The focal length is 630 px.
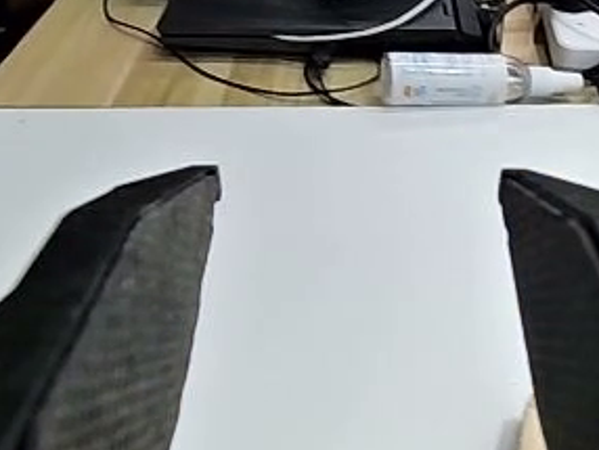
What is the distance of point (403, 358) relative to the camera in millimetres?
296

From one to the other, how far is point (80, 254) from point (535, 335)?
0.059m

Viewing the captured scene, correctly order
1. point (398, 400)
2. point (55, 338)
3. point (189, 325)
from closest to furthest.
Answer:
point (55, 338), point (189, 325), point (398, 400)

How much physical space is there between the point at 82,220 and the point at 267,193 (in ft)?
1.015

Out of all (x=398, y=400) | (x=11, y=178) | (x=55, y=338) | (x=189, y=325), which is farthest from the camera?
(x=11, y=178)

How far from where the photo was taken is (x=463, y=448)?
0.264m

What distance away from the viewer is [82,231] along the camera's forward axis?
7.4cm

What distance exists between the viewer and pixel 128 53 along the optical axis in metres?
0.531

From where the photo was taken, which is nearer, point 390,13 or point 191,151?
point 191,151

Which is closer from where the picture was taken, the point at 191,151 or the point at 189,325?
the point at 189,325

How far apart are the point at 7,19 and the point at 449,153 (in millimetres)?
697

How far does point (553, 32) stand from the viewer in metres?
0.467

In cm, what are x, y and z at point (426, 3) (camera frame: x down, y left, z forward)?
(-18.2, -10.3, 49.6)

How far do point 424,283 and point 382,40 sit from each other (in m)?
0.233

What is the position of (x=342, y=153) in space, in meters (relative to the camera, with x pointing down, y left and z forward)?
(-0.047, -0.028, 0.405)

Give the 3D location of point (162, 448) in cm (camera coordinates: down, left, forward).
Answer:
(2.7, 1.6, 8.2)

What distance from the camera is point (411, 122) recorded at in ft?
1.388

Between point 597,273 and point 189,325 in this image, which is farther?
point 189,325

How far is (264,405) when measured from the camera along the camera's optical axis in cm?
28.7

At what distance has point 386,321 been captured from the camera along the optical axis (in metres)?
0.312

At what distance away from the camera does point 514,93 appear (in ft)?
1.389

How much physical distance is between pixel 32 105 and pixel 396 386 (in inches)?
13.72
